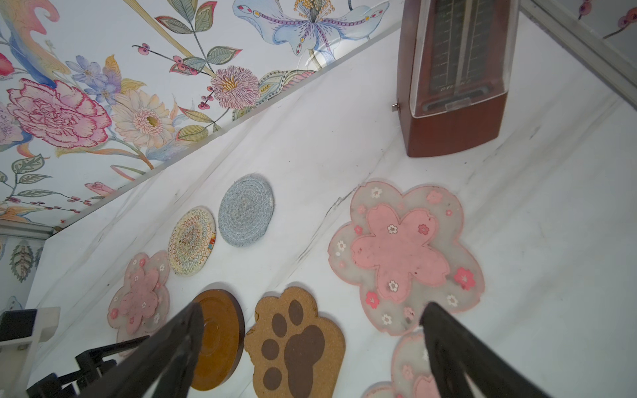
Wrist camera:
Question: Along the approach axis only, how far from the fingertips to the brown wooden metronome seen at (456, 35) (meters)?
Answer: 0.133 meters

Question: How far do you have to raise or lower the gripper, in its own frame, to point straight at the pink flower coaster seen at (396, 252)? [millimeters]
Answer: down 81 millimeters

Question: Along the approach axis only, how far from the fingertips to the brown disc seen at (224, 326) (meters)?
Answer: 0.126 meters

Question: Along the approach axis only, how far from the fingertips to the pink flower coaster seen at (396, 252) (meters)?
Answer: 0.127 meters

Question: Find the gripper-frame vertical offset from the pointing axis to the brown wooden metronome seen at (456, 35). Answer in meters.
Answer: up 0.108 meters

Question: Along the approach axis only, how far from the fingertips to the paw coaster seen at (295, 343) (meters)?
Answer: 0.092 meters

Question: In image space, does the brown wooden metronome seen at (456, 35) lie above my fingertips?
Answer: yes

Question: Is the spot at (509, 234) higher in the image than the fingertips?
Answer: yes

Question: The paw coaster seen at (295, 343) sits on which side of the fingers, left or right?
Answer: left

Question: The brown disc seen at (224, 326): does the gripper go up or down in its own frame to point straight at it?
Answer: down

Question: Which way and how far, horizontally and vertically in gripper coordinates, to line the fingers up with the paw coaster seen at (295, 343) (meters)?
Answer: left 0.014 meters / down 0.176 meters

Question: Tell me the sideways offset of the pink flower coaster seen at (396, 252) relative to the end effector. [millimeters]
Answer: right 98 millimeters

